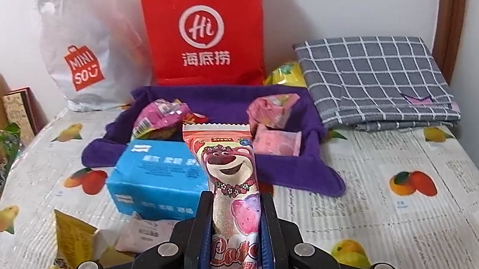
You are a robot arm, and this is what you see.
Question: Is this statement true or false: the long pink bear-print snack is not to the left of the blue tissue pack?
(A) false (B) true
Answer: B

Question: If a depth cutoff kept only the closer of the long pink bear-print snack and the blue tissue pack, would the long pink bear-print snack be kept?
(A) no (B) yes
Answer: B

Question: If the camera focused exactly on the long pink bear-print snack, would the blue tissue pack be blurred because it lies in front of the focus or behind the focus?
(A) behind the focus (B) in front of the focus
Answer: A

Question: Which direction word would guide someone correctly about where the blue tissue pack is relative to the long pink bear-print snack, right or left?
(A) left (B) right
Answer: A

